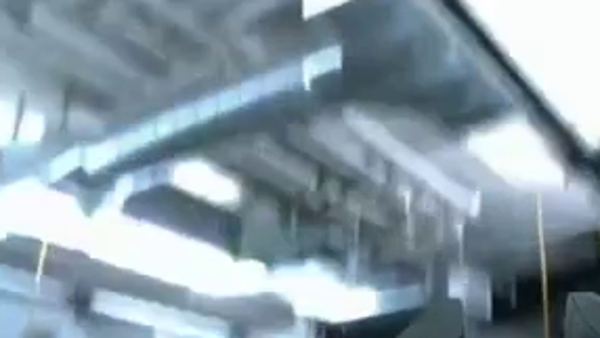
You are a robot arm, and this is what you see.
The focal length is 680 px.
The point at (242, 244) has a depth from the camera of 366 centimeters.
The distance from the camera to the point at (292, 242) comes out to 365 centimeters.
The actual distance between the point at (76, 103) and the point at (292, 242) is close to 126 centimeters.
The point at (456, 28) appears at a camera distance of 228 centimeters.
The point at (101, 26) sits 261 centimeters from the camera.
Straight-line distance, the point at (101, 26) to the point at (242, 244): 143 centimeters.
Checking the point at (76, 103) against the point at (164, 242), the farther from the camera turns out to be the point at (164, 242).
